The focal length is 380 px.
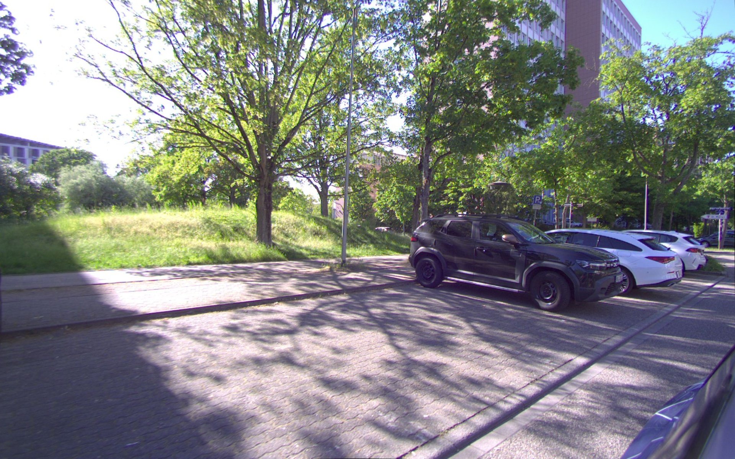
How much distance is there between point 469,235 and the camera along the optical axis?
7926mm

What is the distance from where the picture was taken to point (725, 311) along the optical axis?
7.02 m

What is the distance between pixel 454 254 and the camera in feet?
26.7

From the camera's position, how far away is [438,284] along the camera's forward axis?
8594 mm

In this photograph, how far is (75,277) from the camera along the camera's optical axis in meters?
8.16

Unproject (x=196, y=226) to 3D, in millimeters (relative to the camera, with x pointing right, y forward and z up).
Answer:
(-6951, 15904, -52)

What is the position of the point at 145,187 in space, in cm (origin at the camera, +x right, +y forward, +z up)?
(-2935, 5128, 482)

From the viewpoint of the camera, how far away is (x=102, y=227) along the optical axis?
45.6ft

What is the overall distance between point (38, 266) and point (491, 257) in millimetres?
10492

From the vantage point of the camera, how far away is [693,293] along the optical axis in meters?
8.91

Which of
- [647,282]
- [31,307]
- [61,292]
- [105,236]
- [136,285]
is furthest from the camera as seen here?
[105,236]

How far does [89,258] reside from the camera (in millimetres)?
10369

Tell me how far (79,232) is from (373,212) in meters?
53.3

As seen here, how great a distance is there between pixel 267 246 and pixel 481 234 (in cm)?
889

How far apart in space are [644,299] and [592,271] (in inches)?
110

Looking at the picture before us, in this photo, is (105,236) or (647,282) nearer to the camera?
(647,282)

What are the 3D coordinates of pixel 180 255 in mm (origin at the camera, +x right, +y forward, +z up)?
(-5654, 11774, -917)

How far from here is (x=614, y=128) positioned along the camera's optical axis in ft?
53.6

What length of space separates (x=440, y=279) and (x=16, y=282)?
8.49 metres

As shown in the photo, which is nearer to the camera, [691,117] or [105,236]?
[105,236]

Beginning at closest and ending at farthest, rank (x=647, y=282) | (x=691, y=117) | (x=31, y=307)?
(x=31, y=307)
(x=647, y=282)
(x=691, y=117)

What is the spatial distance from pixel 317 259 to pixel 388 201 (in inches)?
1488

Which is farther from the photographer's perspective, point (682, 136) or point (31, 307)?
point (682, 136)
